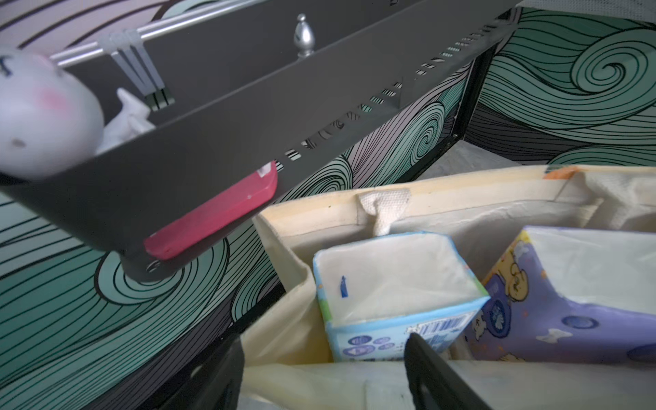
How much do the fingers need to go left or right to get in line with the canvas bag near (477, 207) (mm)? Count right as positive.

125

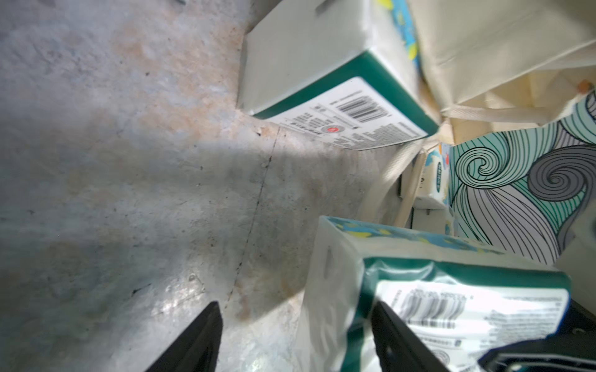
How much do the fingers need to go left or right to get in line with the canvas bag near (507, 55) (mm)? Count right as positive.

114

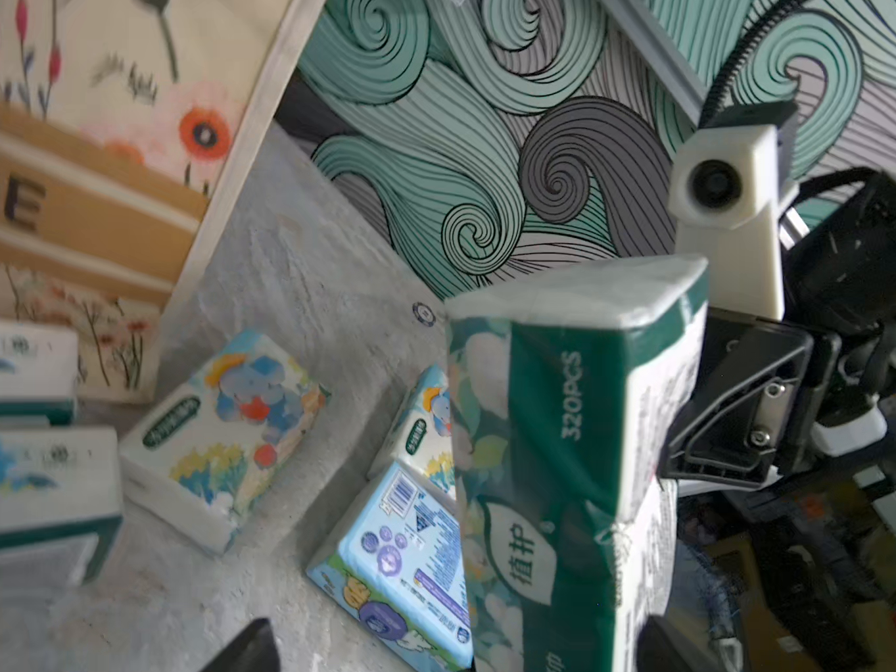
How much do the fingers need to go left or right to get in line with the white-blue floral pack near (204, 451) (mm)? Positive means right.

-170

